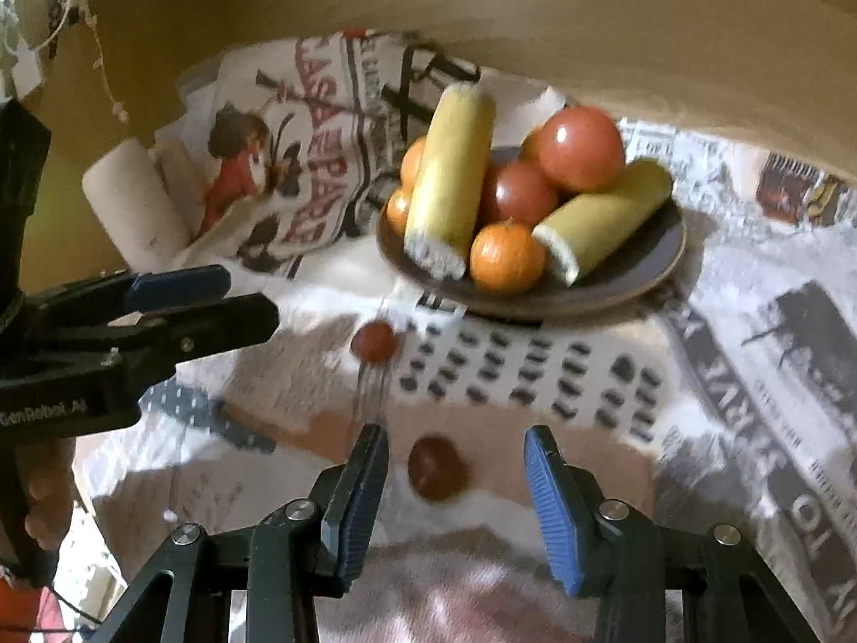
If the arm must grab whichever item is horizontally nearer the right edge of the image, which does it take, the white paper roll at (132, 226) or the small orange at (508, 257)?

the small orange

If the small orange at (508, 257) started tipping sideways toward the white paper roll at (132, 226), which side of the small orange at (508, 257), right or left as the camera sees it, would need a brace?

left

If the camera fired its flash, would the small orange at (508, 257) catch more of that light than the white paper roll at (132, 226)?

yes

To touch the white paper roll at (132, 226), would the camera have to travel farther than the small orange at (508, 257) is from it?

yes

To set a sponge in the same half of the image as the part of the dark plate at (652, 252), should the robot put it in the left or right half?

right

